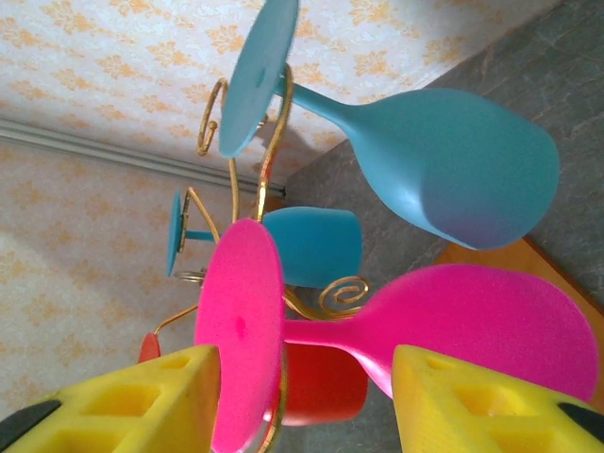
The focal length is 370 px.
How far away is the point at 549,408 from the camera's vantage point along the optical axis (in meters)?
0.062

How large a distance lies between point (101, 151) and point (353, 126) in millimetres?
751

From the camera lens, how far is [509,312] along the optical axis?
156 millimetres

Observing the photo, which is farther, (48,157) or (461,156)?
(48,157)

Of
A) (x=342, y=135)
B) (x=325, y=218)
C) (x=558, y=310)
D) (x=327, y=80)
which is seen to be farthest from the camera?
(x=342, y=135)

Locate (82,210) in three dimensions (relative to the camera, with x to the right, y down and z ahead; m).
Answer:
(-0.458, -0.026, 0.751)

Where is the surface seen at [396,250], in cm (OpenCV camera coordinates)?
(13.6, 4.0, 55.0)

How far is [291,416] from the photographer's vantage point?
0.282 metres

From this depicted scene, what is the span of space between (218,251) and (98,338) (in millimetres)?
714

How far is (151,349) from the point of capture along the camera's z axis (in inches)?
10.03

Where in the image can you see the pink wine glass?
(472, 321)

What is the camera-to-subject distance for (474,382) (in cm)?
7.1

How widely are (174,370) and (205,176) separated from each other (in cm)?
83.9

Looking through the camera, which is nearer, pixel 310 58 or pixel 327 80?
pixel 310 58

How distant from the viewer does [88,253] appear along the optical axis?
740mm

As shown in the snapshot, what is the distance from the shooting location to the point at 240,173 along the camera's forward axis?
2.980 feet

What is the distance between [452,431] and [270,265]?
0.220 ft

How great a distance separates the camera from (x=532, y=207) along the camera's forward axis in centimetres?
19.4
